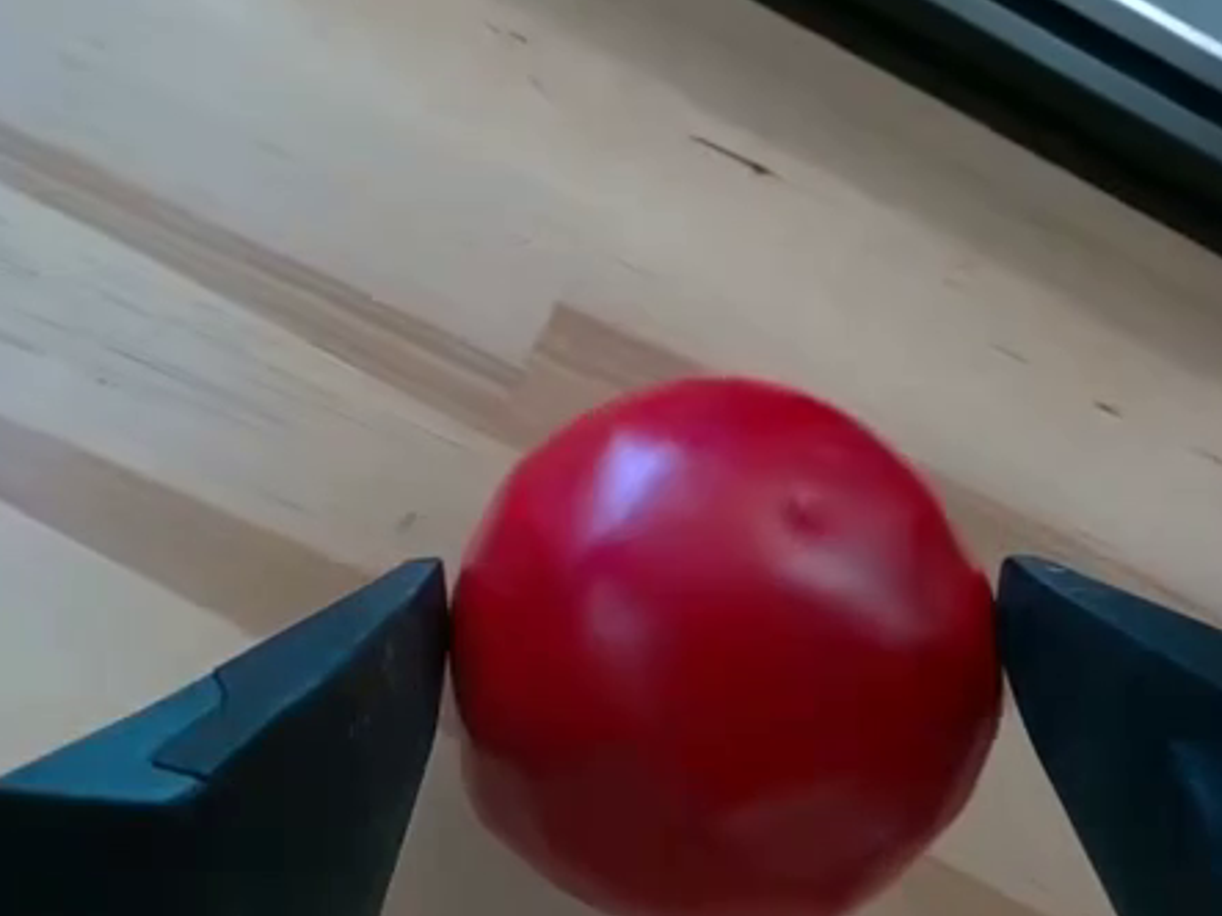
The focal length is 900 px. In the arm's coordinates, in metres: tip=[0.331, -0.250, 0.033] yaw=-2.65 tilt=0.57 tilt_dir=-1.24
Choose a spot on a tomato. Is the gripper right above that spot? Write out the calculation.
Tomato: at (718, 646)
Spot straight below the gripper: (739, 598)
Error right in the picture: about -0.006 m
Error up in the picture: about -0.006 m
Picture right, in the arm's axes = (cos(yaw), sin(yaw)) = (cos(-2.65), sin(-2.65)) = (-0.882, -0.472)
Picture up, in the arm's axes = (-sin(yaw), cos(yaw)) = (0.472, -0.882)
Move = error right * picture right + error up * picture up = -0.006 * (-0.882, -0.472) + (-0.006) * (0.472, -0.882) = (0.002, 0.008) m
Target = tip + move = (0.331, -0.250) + (0.002, 0.008) = (0.333, -0.242) m
Distance to move = sqrt(0.002^2 + 0.008^2) = 0.008 m
Lined up (within 0.02 m)? 0.008 < 0.02, so yes
